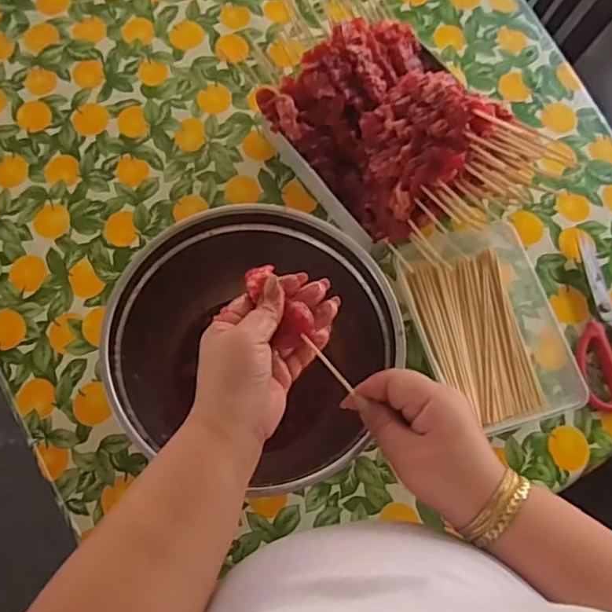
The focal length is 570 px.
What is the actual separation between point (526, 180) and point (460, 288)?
0.619ft

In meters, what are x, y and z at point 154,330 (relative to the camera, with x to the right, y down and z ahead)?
(-0.160, 0.026, 0.587)

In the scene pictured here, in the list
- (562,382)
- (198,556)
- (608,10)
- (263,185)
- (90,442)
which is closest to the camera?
(198,556)

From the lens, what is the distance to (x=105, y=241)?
0.69 m

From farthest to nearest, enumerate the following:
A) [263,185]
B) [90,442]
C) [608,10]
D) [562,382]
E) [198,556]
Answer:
1. [608,10]
2. [263,185]
3. [562,382]
4. [90,442]
5. [198,556]

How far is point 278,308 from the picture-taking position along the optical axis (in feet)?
1.43

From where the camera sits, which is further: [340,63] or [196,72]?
[196,72]

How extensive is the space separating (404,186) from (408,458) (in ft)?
1.12

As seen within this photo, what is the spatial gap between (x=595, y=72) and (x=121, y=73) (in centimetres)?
96.5

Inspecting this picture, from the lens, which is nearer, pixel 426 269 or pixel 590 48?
pixel 426 269

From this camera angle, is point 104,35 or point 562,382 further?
point 104,35

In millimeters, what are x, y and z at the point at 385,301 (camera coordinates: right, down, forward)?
(73, -3, 542)

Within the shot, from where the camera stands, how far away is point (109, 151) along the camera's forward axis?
738 millimetres

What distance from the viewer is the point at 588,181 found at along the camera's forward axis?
0.78 meters

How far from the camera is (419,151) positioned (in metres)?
0.62

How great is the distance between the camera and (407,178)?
0.63 metres

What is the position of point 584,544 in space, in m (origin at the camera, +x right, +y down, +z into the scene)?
(0.179, 0.155, 0.369)

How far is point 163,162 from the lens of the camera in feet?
2.42

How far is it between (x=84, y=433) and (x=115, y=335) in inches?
6.57

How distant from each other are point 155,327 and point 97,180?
25.2 cm

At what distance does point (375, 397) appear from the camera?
1.407ft

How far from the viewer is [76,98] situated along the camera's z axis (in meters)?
0.76

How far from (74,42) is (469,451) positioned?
750mm
